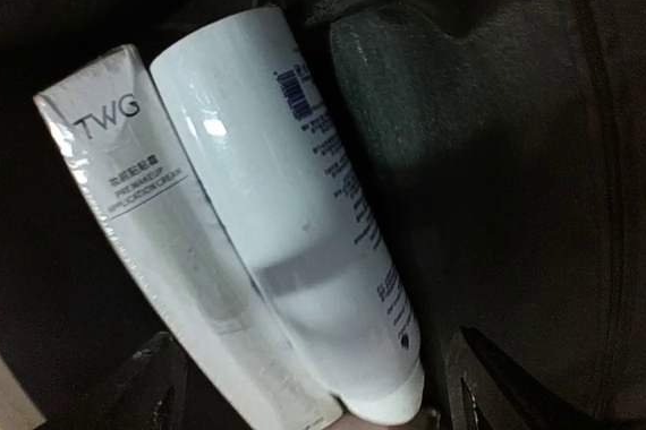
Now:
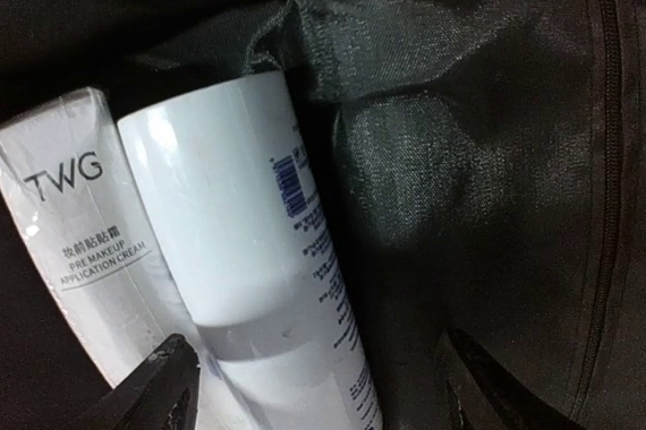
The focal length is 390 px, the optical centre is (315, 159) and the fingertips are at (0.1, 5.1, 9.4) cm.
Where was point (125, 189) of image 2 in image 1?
[160, 124]
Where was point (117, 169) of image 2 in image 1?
[152, 107]
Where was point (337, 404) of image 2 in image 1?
[371, 312]
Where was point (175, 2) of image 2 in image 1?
out of view
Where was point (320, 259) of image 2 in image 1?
[330, 159]
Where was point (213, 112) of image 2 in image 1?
[223, 38]
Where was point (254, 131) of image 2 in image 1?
[258, 50]
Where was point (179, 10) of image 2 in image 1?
out of view
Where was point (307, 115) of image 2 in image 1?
[306, 41]
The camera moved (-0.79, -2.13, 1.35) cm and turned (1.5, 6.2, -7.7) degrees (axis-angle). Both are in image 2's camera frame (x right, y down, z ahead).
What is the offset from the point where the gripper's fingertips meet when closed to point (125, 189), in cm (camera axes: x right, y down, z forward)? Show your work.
Match in image 1: (160, 124)
Lens distortion: too large to triangulate
Depth ~ 8.3 cm
Right of the camera ~ -4.4 cm
Down from the camera ~ 0.7 cm
From the fingertips = (right, down, depth) - fingertips = (-4.4, 0.7, 8.3) - (0.1, 5.1, 9.4) = (-4.5, -4.4, -1.1) cm
Would the fingertips close on that exact spot? no
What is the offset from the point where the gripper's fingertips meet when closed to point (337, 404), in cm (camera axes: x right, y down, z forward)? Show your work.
Match in image 1: (371, 312)
Lens distortion: too large to triangulate
Depth ~ 9.6 cm
Right of the camera ~ 0.6 cm
Down from the camera ~ 7.0 cm
From the fingertips = (right, down, depth) - fingertips = (0.6, 7.0, 9.6) - (0.1, 5.1, 9.4) = (0.5, 1.9, 0.2) cm
Would the fingertips close on that exact spot? maybe
